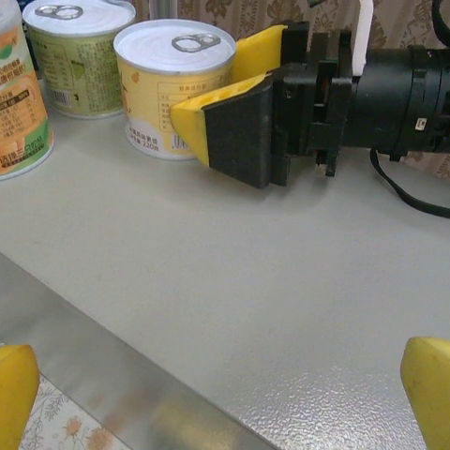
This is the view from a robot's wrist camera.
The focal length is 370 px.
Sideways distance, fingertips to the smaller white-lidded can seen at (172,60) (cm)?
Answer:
left 2.5 cm
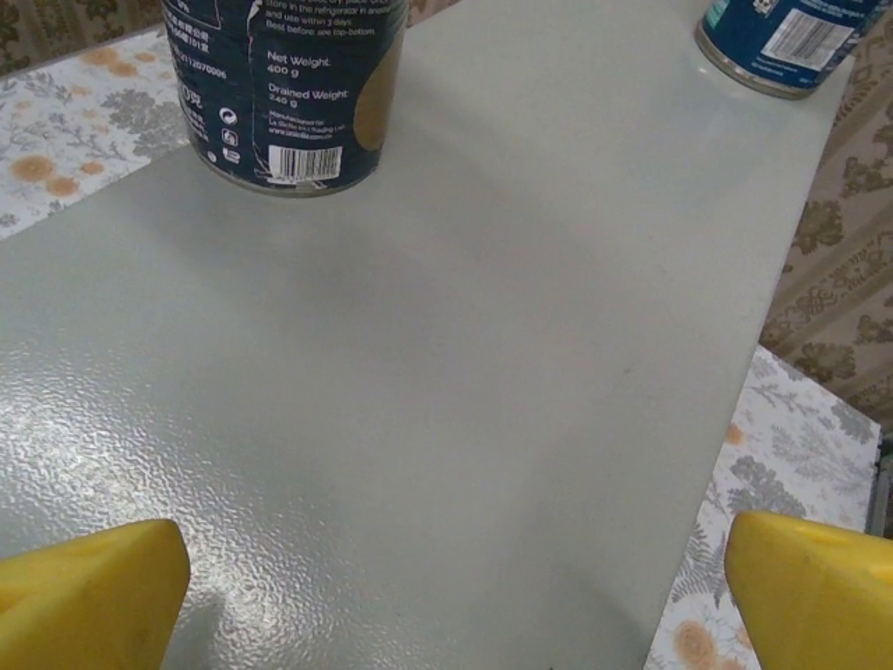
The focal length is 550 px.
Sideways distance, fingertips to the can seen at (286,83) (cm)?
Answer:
left 4.7 cm
